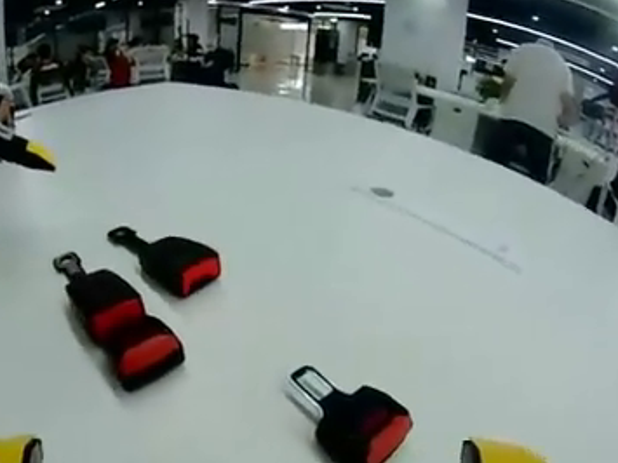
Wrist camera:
1. How much farther from the camera is the spot at pixel (436, 246) than the spot at pixel (343, 368), in m? A rough figure will do. Answer in JSON.
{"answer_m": 0.23}
2. Could you check if the spot at pixel (199, 333) is closer to the camera than 0.4 metres? Answer in JSON.
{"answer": true}
3. The spot at pixel (265, 11) is how far from the camera, in m? A rough figure will do. Answer in JSON.
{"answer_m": 5.61}
